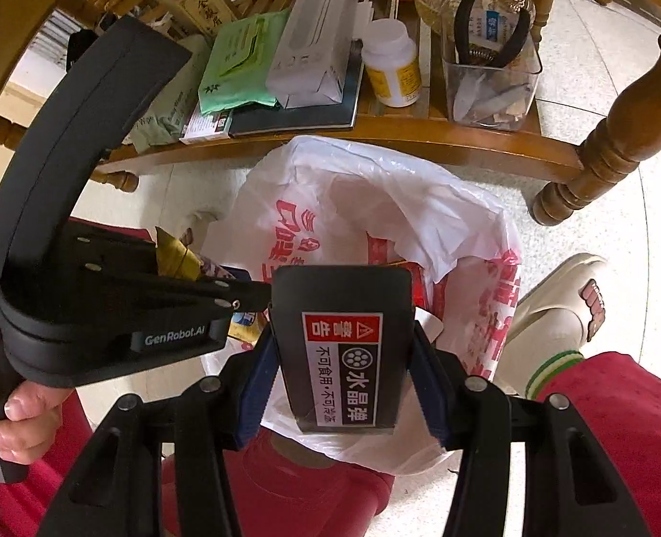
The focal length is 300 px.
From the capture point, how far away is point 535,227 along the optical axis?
354 mm

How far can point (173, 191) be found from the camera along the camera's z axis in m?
0.587

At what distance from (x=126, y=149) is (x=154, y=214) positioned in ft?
0.732

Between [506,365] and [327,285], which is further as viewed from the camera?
[506,365]

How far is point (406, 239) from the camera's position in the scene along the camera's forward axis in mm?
317

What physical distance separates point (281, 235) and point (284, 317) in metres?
0.186

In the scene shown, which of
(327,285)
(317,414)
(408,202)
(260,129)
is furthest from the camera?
(260,129)

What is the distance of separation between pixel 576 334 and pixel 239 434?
1.160ft

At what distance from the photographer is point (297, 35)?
0.229 metres

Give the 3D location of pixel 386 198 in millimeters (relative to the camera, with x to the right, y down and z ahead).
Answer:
(49, -61, 251)

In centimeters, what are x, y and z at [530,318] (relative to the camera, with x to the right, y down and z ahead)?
(25.2, 6.7, 30.9)

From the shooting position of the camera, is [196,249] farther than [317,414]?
Yes

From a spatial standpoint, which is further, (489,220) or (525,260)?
(525,260)

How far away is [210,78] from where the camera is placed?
10.72 inches

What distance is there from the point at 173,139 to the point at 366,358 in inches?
15.05

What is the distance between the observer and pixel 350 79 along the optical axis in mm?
256

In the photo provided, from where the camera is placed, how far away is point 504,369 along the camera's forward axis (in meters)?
0.300

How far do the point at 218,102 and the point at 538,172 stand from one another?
1.150 ft

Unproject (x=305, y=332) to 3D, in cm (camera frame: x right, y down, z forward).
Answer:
(-0.9, 2.3, 10.3)

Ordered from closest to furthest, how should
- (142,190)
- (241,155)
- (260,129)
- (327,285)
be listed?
(327,285), (260,129), (241,155), (142,190)

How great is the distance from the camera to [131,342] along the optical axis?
0.215 ft

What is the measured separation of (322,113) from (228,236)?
15.1 centimetres

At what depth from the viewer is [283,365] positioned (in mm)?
111
